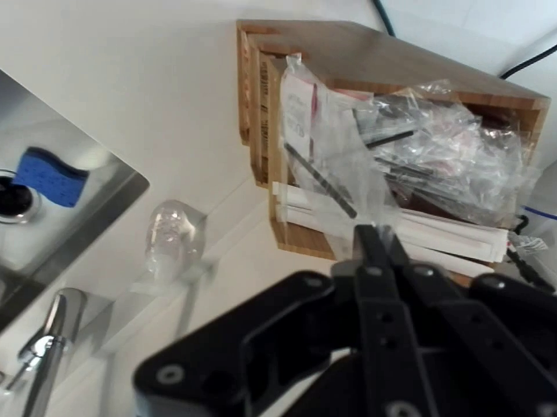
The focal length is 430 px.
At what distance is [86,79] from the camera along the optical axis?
1.986ft

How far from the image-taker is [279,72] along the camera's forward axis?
1.128 feet

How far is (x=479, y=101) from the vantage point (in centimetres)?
29.7

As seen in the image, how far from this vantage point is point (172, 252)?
0.663 meters

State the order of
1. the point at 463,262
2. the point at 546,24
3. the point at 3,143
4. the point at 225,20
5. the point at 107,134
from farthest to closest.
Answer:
the point at 3,143
the point at 546,24
the point at 107,134
the point at 225,20
the point at 463,262

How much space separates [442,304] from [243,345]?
0.049 m

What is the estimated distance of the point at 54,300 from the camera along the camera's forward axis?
75.7cm

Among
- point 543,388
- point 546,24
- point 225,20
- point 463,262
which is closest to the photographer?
point 543,388

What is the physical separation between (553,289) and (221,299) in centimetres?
56.0

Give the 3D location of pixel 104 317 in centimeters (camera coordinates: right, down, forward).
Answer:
(-31.9, 20.1, 79.6)

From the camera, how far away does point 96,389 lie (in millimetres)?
706

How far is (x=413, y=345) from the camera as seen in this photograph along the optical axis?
87 mm

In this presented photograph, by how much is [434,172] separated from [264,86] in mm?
232

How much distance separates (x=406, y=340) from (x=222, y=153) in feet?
2.082

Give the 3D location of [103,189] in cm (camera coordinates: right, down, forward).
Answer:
(-35.0, -3.8, 87.0)

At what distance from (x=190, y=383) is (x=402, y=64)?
13.88 inches

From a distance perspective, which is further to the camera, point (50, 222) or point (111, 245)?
point (50, 222)

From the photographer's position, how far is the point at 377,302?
0.103 m

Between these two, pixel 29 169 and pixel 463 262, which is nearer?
pixel 463 262

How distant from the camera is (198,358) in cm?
9.0

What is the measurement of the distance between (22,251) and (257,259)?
1.912 ft

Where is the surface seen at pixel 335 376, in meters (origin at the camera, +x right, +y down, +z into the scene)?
(0.012, 0.035, 0.088)
